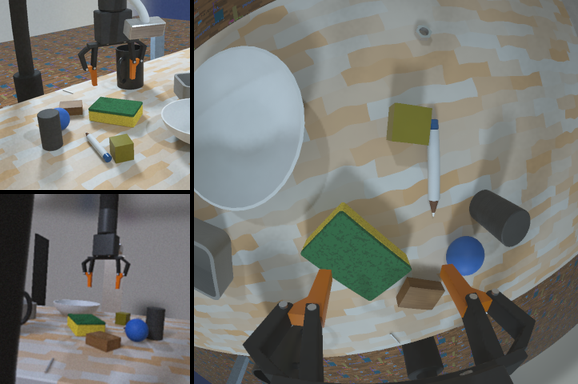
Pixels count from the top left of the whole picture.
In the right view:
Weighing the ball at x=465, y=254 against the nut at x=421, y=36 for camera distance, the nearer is the nut.
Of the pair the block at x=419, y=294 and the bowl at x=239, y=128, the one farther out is the block.
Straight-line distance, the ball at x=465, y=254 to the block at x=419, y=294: 0.09 meters.
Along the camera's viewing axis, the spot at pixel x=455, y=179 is 0.23 meters out.
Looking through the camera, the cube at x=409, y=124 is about 0.17 meters away.
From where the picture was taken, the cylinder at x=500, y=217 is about 0.18 meters away.
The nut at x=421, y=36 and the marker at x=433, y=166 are 0.14 meters apart.
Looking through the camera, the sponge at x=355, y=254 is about 0.20 meters away.
